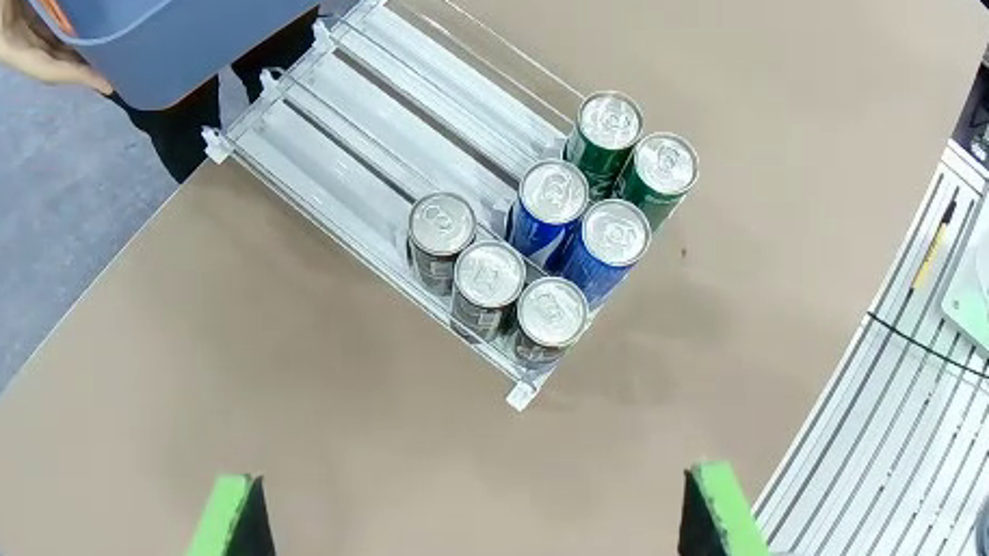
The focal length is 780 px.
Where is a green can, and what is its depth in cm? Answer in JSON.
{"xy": [663, 169], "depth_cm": 57.8}
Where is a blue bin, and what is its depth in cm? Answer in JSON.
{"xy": [163, 9], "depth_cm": 41.5}
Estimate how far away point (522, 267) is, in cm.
56.3
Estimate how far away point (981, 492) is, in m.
0.78
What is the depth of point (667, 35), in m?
0.78
